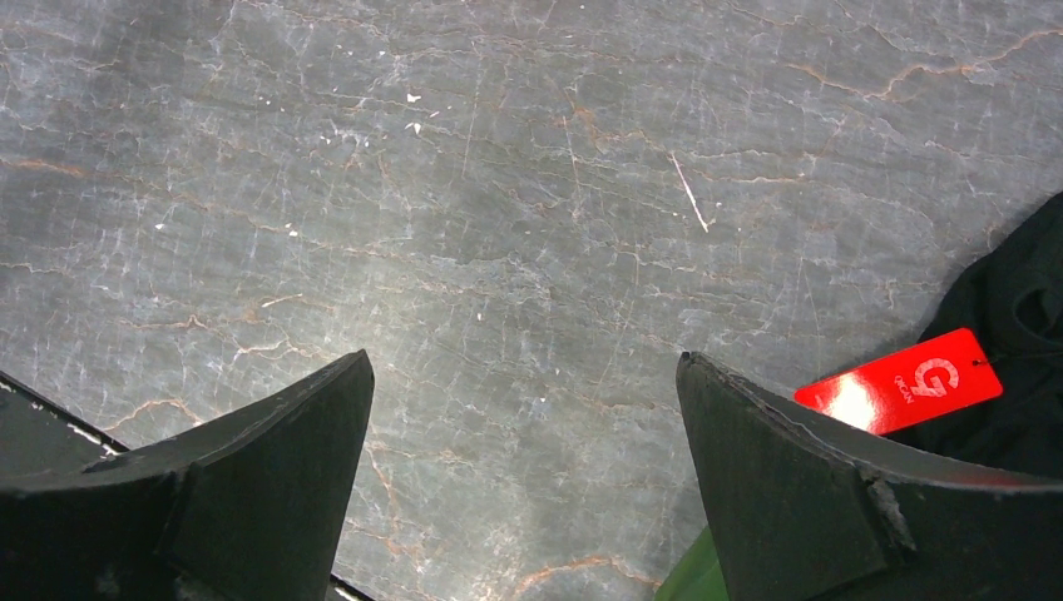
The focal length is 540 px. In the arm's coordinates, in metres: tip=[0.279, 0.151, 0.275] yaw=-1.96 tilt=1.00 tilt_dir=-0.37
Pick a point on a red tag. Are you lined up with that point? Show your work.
Red tag: pixel (932, 378)
Where the gripper would land if it went straight down: (537, 361)
Error right in the picture ≈ 0.278 m
Error up in the picture ≈ -0.013 m
Picture right, in the arm's axes = (cos(yaw), sin(yaw)) = (cos(-1.96), sin(-1.96)) = (-0.379, -0.925)
Picture up, in the arm's axes = (-sin(yaw), cos(yaw)) = (0.925, -0.379)
Move = error right * picture right + error up * picture up = 0.278 * (-0.379, -0.925) + (-0.013) * (0.925, -0.379) = (-0.117, -0.252) m
Goal = tip + move = (0.279, 0.151) + (-0.117, -0.252) = (0.162, -0.101) m
Length of the move = sqrt((-0.117)^2 + (-0.252)^2) = 0.278 m
Lined up (within 0.02 m)? 0.278 >= 0.02, so no
